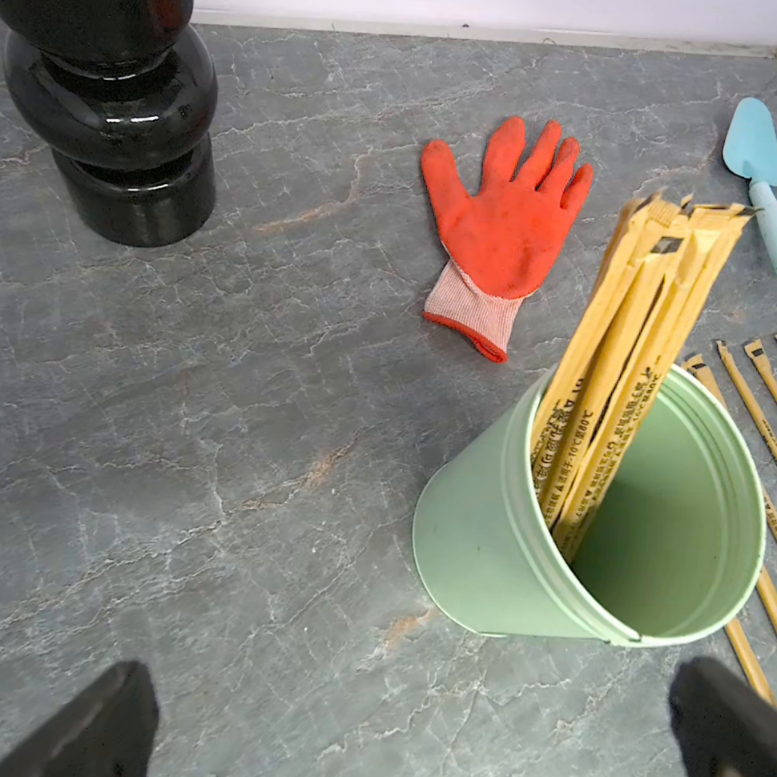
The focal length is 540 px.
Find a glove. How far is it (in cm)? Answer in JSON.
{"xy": [505, 227], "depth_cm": 42.6}
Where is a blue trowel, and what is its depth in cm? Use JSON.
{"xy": [751, 150], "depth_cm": 54.0}
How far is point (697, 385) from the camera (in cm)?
22.8
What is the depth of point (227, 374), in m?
0.341
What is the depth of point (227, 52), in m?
0.439
